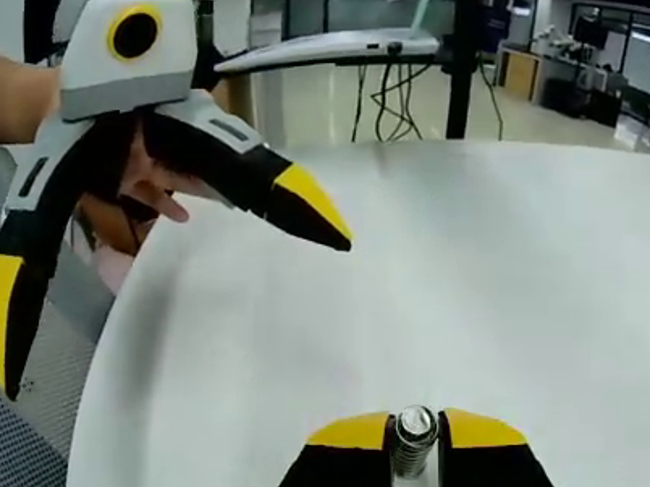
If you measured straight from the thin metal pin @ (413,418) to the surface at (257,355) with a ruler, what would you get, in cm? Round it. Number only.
12
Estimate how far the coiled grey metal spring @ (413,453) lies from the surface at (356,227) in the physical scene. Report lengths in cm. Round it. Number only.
21
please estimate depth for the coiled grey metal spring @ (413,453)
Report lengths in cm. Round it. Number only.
11
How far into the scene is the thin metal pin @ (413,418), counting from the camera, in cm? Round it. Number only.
11
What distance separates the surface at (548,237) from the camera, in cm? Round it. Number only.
27
